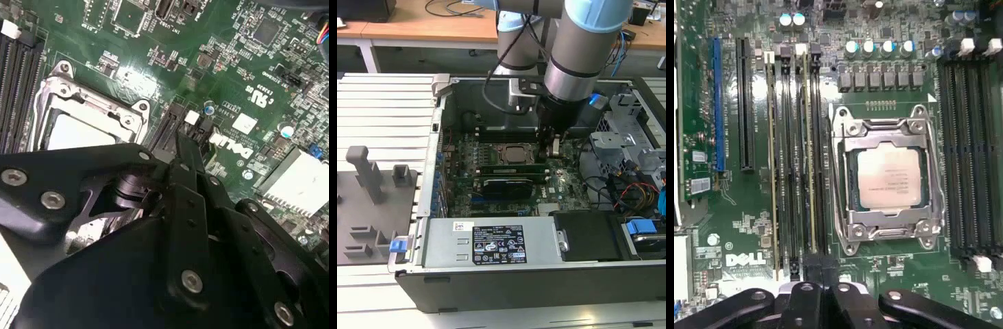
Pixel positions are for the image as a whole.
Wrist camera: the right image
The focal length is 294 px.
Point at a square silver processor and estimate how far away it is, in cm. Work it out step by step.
Location: (889, 175)
Endpoints: (885, 142), (892, 206)
Size in pixels = √((892 - 885)² + (206 - 142)²) = 64 px
Real size ≈ 4.4 cm
Depth = focal length · real size / size in pixels = 294 · 4.4 / 64 = 20.2 cm
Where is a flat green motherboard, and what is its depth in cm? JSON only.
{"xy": [751, 217], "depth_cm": 19.9}
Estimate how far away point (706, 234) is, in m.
0.197
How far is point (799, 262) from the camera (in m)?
0.193
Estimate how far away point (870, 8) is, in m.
0.209
